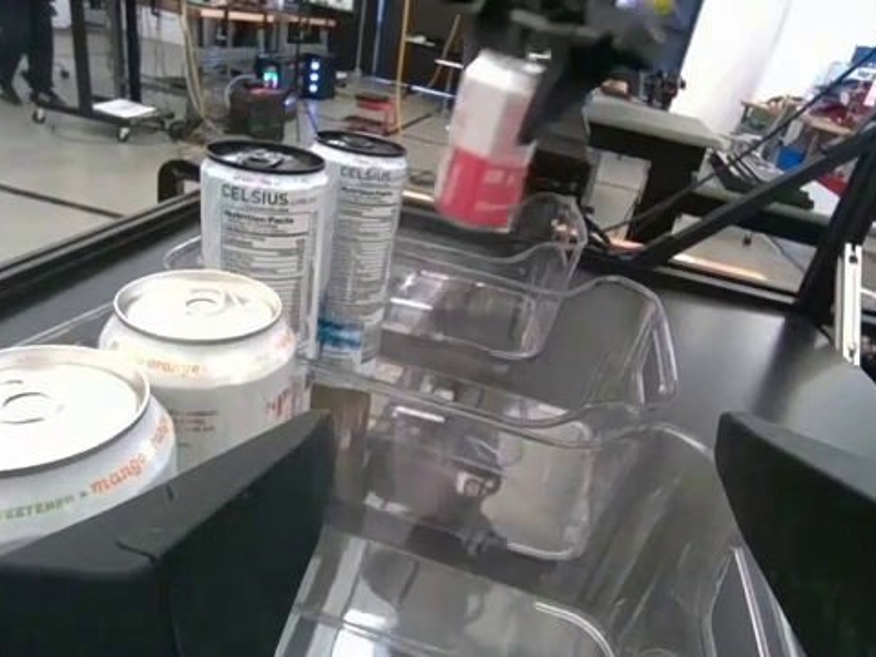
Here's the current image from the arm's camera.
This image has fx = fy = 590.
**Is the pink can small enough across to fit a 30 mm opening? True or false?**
False.

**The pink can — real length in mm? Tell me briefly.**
It's 116 mm long.

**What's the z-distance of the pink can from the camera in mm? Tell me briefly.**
I'd say 417 mm.

